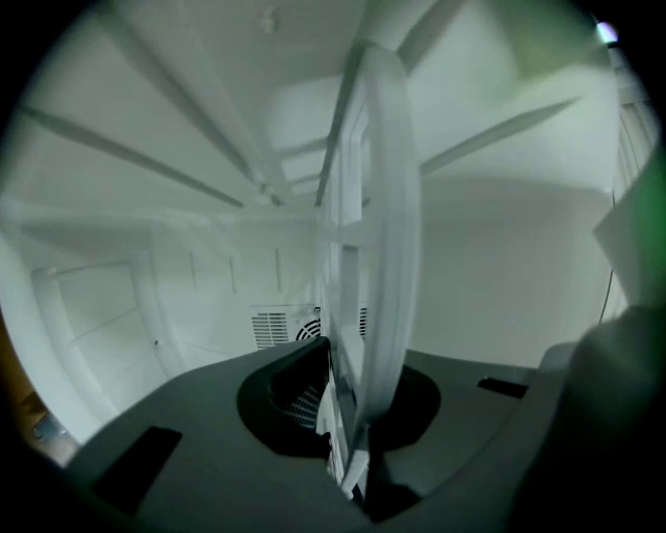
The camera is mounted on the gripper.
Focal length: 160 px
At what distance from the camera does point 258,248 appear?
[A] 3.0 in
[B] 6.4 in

[B] 6.4 in

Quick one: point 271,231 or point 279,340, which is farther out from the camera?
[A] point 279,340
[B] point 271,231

[A] point 279,340

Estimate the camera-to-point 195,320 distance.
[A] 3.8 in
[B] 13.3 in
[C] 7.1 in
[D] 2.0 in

[C] 7.1 in

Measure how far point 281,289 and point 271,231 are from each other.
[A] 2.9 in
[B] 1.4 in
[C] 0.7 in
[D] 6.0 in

[A] 2.9 in

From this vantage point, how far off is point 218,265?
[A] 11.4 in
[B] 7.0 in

[B] 7.0 in

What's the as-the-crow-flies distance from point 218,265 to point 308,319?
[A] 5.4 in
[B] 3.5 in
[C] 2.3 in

[A] 5.4 in

